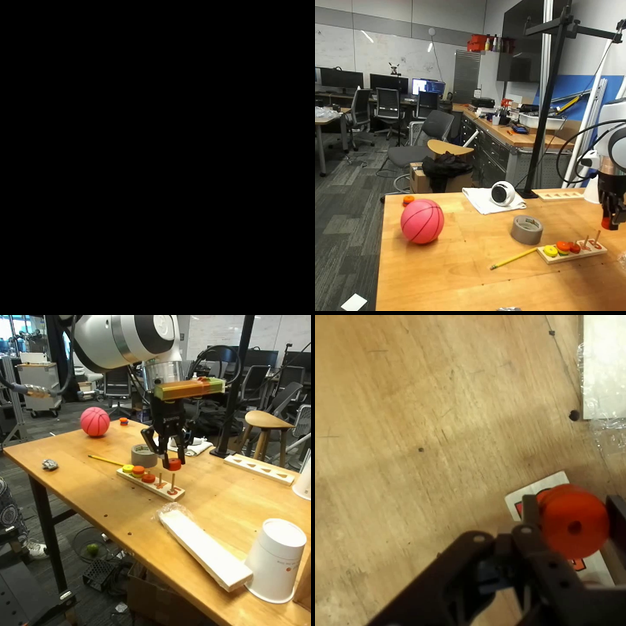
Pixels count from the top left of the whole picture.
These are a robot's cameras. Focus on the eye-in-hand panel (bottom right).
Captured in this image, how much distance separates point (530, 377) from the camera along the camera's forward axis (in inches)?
10.15

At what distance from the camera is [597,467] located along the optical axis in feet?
0.82

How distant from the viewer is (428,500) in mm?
283

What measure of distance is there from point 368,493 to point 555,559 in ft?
0.75

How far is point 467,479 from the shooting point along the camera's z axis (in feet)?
0.90

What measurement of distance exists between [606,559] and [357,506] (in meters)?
0.22

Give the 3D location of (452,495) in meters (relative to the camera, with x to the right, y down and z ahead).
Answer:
(-0.015, 0.021, 0.278)

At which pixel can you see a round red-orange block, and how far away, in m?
[574, 527], 0.159 m

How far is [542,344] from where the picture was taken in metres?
0.25

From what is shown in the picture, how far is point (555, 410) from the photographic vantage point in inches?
10.04

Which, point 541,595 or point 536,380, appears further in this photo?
point 536,380

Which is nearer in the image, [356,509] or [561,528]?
[561,528]

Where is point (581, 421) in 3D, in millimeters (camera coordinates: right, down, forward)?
(91, -40, 251)

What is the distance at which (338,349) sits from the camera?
291mm

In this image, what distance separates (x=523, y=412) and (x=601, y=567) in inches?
5.72

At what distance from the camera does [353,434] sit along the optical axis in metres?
0.29

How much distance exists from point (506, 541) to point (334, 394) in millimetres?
233
